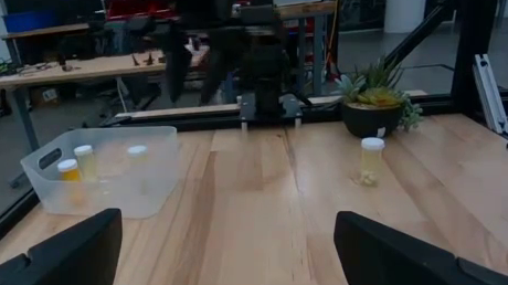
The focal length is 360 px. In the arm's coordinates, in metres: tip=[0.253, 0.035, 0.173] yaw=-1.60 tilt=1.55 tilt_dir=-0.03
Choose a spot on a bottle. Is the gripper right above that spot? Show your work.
Bottle: at (371, 144)
Where the gripper would land: below the image
Gap right in the image ≈ 0.193 m
Gap up in the image ≈ 0.341 m
Image right, in the arm's axes = (cos(yaw), sin(yaw)) = (cos(-1.60), sin(-1.60)) = (-0.029, -1.000)
Image up, in the arm's axes = (-sin(yaw), cos(yaw)) = (1.000, -0.029)
Move = gap right × image right + gap up × image up = 0.193 × (-0.029, -1.000) + 0.341 × (1.000, -0.029) = (0.335, -0.203) m
Target = tip + move = (0.253, 0.035) + (0.335, -0.203) = (0.588, -0.168) m
Distance to move = √(0.335² + (-0.203)²) = 0.392 m
Lined up (within 0.02 m)? 0.392 ≥ 0.02, so no
